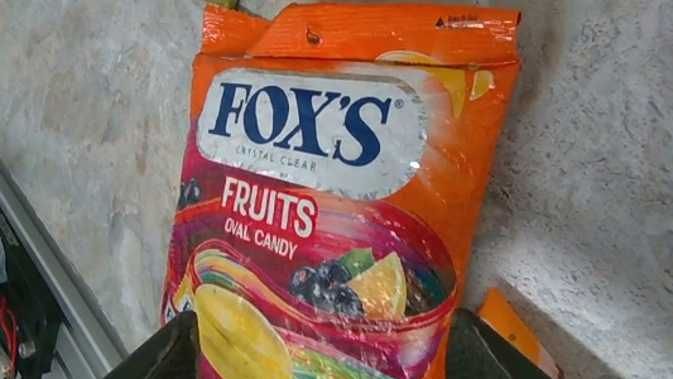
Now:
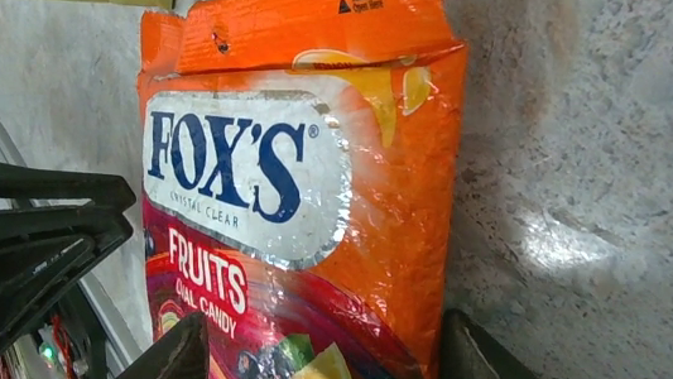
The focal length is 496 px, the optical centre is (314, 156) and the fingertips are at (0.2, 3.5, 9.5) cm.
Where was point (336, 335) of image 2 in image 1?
[397, 246]
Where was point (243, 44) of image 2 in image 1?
[334, 40]
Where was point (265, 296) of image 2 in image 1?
[334, 221]
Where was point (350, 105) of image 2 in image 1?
[431, 89]
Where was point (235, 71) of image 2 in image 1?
[321, 59]
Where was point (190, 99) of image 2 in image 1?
[272, 75]
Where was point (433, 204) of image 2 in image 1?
[482, 158]
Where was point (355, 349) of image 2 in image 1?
[411, 255]
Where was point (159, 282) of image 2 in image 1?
[202, 224]
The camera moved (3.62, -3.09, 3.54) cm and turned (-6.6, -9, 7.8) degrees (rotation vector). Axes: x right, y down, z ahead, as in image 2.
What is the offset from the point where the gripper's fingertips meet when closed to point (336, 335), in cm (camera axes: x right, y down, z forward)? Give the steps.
Match in image 1: (397, 246)
Lens distortion: small
Without the rotation = (397, 246) rotated by (6.6, 9, -7.8) degrees = (486, 173)
Disparity in y = 173 - 335 = -162 px
Pixels from centre = 173 - 156 = 17 px
Depth = (focal length × move down - pixels from centre × move ahead) / disparity = (496 × (-3.09) - 17 × 3.54) / (-162) = (-1532.64 - 60.18) / (-162) = -1592.82 / (-162) = 9.8 cm
Right of the camera = (x - centre x) × depth / focal length = (336 - 314) × 9.8 / 496 = 0.4 cm
Down from the camera = (y - centre y) × depth / focal length = (335 - 156) × 9.8 / 496 = 3.5 cm
Offset = (right, down, depth) - fingertips = (0.4, 3.5, 9.8) - (0.2, 3.5, 9.5) = (0.2, 0.0, 0.3) cm
Between the fingers? yes
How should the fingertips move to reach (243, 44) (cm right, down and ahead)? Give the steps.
Match in image 1: (334, 40)
Lens distortion: small
Without the rotation = (334, 40) rotated by (6.6, 9, -7.8) degrees = (394, -32)
Disparity in x = 394 - 243 = 151 px
Pixels from centre = 394 - 314 = 80 px
Depth = (focal length × move right - pixels from centre × move ahead) / disparity = (496 × 3.62 - 80 × 3.54) / 151 = (1795.52 - 283.2) / 151 = 1512.32 / 151 = 10.0 cm
Right of the camera = (x - centre x) × depth / focal length = (243 - 314) × 10.0 / 496 = -1.4 cm
Down from the camera = (y - centre y) × depth / focal length = (44 - 156) × 10.0 / 496 = -2.3 cm
Offset = (right, down, depth) - fingertips = (-1.4, -2.3, 10.0) - (0.2, 3.5, 9.5) = (-1.6, -5.8, 0.5) cm
Between the fingers? no
